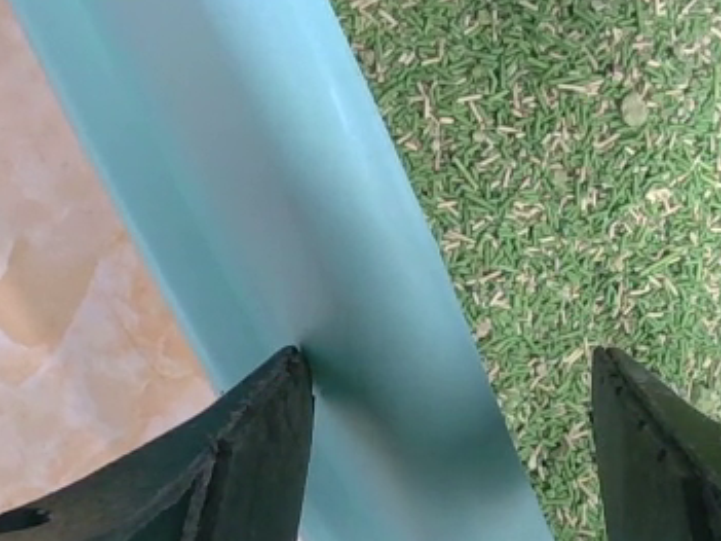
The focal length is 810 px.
depth of the point at (56, 379) (millimeters) = 257
Distance (the point at (403, 87), the point at (578, 202)) (millimeters) = 70
the point at (578, 202) distance from lens (millimeters) = 266
the point at (81, 406) distance from lens (millimeters) = 259
nearer of the point at (522, 367) and the point at (685, 435) = point at (685, 435)
